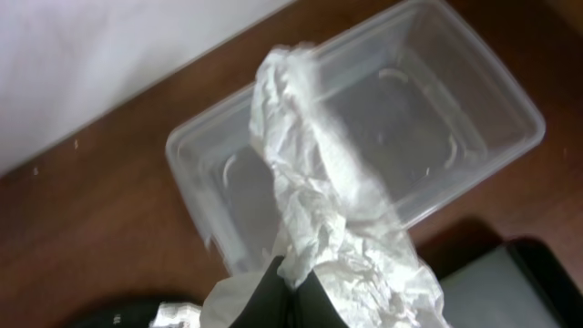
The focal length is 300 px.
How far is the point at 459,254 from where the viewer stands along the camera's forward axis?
34.3 cm

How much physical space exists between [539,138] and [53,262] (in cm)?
55.5

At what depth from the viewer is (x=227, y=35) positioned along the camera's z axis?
0.42 meters

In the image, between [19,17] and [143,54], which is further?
[143,54]

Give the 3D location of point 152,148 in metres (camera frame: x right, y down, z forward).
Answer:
(-0.183, -0.019, 0.395)

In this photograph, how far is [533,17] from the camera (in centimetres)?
41.1

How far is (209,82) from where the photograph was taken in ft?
1.36

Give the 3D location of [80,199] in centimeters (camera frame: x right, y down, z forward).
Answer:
(-27.3, 4.7, 38.4)

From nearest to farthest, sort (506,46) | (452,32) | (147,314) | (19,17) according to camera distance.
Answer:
(19,17)
(452,32)
(147,314)
(506,46)

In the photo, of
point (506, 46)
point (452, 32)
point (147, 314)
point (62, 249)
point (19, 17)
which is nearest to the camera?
point (19, 17)

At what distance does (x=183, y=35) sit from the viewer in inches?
14.59

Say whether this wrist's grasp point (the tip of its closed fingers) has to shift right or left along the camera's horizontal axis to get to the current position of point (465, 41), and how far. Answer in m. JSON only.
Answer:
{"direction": "right", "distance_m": 0.182}

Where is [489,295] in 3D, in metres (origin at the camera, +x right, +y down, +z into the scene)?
(0.227, 0.150, 0.330)

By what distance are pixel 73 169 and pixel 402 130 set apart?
0.44 metres

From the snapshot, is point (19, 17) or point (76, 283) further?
point (76, 283)

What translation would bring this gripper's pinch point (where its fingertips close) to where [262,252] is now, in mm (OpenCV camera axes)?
(-31, 71, 255)

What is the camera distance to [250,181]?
0.37m

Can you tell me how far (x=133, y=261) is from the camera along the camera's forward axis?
1.188 ft

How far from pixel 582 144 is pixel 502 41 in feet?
0.55

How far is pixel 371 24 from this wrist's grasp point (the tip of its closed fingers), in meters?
0.29

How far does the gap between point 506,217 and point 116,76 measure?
1.667 ft

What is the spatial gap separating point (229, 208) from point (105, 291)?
7.10 inches

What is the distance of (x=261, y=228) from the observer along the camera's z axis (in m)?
0.36

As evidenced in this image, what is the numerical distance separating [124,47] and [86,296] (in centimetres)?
30.1

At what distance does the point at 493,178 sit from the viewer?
1.189ft

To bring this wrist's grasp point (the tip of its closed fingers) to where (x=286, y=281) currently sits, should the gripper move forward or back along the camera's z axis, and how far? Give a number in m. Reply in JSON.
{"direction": "back", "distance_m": 0.020}

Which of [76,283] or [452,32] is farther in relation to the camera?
[76,283]
